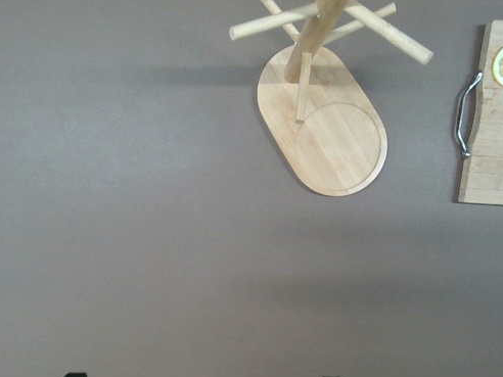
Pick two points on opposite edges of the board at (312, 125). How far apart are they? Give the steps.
Actual size ~ 13.5 cm
Endpoints: (279, 145), (364, 94)
Apparent size = sqrt((364 - 279)**2 + (145 - 94)**2) = 99 px
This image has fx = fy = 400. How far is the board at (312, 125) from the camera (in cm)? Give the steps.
Depth = focal length * actual size / apparent size = 400 * 13.5 / 99 = 54.5 cm
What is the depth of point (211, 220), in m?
0.583
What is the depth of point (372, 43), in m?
0.539
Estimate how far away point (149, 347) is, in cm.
61.9
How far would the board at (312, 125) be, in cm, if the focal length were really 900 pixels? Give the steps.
Depth = focal length * actual size / apparent size = 900 * 13.5 / 99 = 122.7 cm
